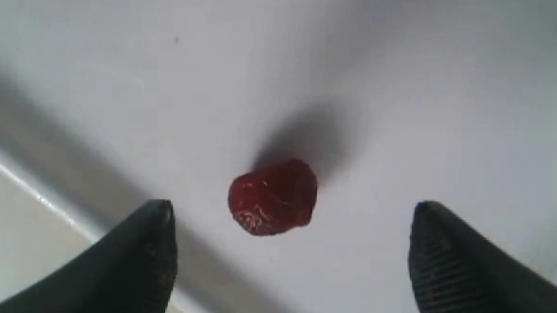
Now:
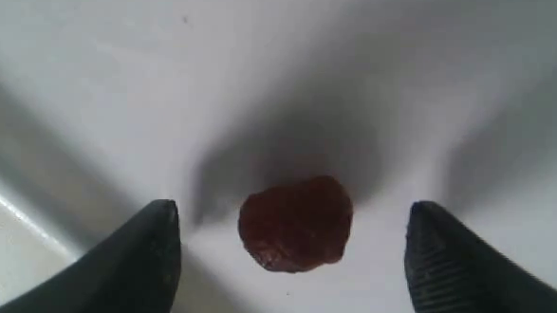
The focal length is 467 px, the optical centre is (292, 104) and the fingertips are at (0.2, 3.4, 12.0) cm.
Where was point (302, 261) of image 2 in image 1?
[279, 225]
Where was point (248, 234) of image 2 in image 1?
[235, 207]
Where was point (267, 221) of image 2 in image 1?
[251, 196]
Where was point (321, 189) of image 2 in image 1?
[292, 169]
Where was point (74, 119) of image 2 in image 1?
[90, 124]
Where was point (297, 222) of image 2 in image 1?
[274, 194]
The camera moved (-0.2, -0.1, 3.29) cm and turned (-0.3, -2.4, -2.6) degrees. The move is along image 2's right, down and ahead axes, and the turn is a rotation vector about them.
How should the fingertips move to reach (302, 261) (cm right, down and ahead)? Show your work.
In image 1: (279, 225)
Lens distortion: small
With the camera's turn undone = (279, 225) rotated by (0.3, 2.4, 2.6) degrees = (293, 222)
Parallax in y = 222 - 261 = -39 px
Pixels from centre = 222 - 104 = 118 px
Depth = (focal length · move down - pixels from centre · move ahead) / parallax = (467 · (-0.1) - 118 · 3.29) / (-39) = (-46.7 - 388.22) / (-39) = -434.92 / (-39) = 11.2 cm
Right of the camera = (x - centre x) · depth / focal length = (302 - 292) · 11.2 / 467 = 0.2 cm
Down from the camera = (y - centre y) · depth / focal length = (261 - 104) · 11.2 / 467 = 3.8 cm
From the fingertips = (right, down, depth) - fingertips = (0.2, 3.8, 11.2) - (0.2, 3.4, 12.0) = (0.0, 0.4, -0.8) cm
Would closing now pinch that exact spot? yes
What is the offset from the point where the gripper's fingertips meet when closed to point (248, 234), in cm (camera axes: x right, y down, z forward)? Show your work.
In image 1: (235, 207)
Lens distortion: small
With the camera's turn undone = (235, 207) rotated by (0.3, 2.4, 2.6) degrees = (250, 202)
Parallax in y = 202 - 234 = -32 px
Pixels from centre = 202 - 104 = 98 px
Depth = (focal length · move down - pixels from centre · move ahead) / parallax = (467 · (-0.1) - 98 · 3.29) / (-32) = (-46.7 - 322.42) / (-32) = -369.12 / (-32) = 11.5 cm
Right of the camera = (x - centre x) · depth / focal length = (248 - 292) · 11.5 / 467 = -1.1 cm
Down from the camera = (y - centre y) · depth / focal length = (234 - 104) · 11.5 / 467 = 3.2 cm
From the fingertips = (right, down, depth) - fingertips = (-1.1, 3.2, 11.5) - (0.2, 3.4, 12.0) = (-1.3, -0.2, -0.5) cm
Would closing now pinch that exact spot? yes
